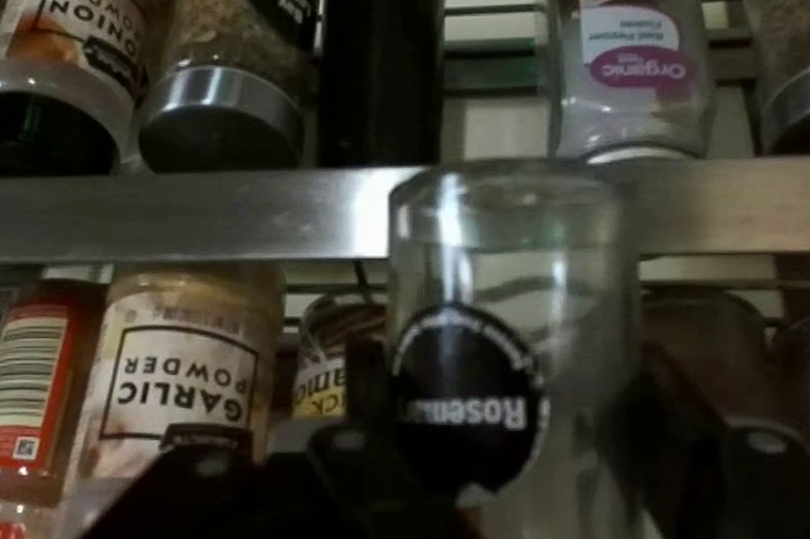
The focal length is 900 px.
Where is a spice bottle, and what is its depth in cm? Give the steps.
Location: (224, 102)
Endpoints: (170, 32), (313, 48)
Size in the image = √((313 − 170)² + (48 − 32)²) = 144 px
Physical size ≈ 4.0 cm
Depth = focal length × physical size / size in the image = 900 × 4.0 / 144 = 25.0 cm
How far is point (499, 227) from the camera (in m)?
0.148
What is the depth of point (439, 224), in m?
0.151
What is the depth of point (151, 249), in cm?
20.5
